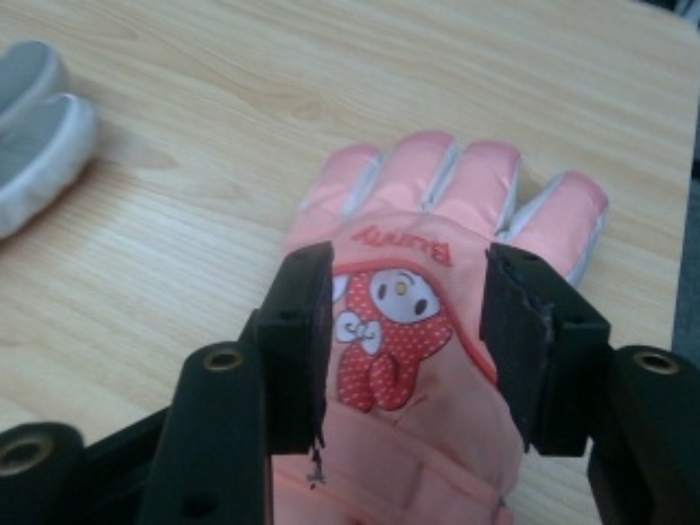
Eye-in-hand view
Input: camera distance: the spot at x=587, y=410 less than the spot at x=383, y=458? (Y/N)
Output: Y.
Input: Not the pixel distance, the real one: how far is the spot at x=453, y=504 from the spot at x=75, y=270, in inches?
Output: 6.4
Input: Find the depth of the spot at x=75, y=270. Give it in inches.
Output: 7.4
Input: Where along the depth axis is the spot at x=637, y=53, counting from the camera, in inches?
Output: 11.0
